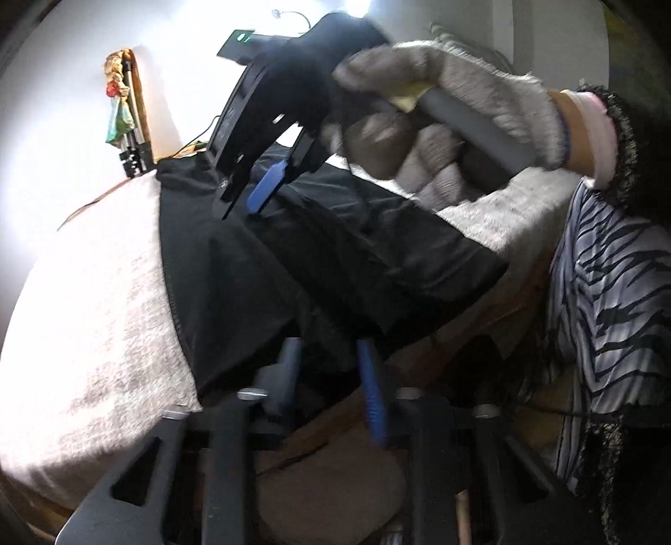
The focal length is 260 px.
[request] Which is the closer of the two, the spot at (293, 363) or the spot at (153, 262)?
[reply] spot at (293, 363)
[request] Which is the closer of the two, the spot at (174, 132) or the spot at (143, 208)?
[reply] spot at (143, 208)
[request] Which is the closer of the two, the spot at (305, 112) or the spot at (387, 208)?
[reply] spot at (305, 112)
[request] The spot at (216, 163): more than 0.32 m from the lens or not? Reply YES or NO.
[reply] NO.
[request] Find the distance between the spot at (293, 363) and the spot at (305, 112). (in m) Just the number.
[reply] 0.137
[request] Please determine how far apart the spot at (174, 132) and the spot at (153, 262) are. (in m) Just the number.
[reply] 0.503
